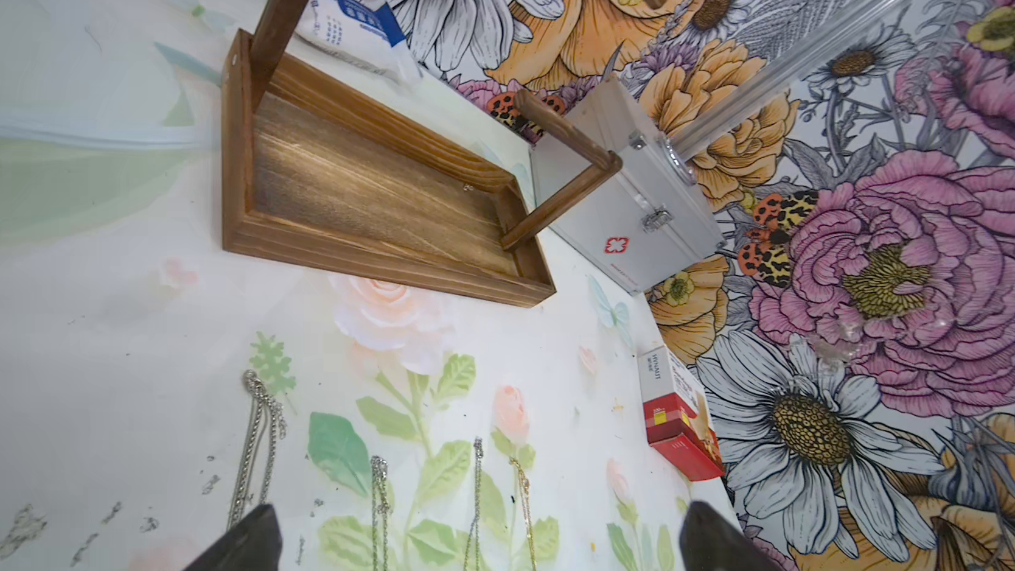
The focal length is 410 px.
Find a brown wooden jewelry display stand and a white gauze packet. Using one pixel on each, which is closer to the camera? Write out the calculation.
Brown wooden jewelry display stand: at (350, 191), depth: about 33.5 cm
White gauze packet: at (362, 36), depth: about 40.1 cm
Compare the depths: 33.5 < 40.1
Closer to the camera: brown wooden jewelry display stand
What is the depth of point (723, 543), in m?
0.084
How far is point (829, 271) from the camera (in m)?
0.642
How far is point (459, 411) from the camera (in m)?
0.317
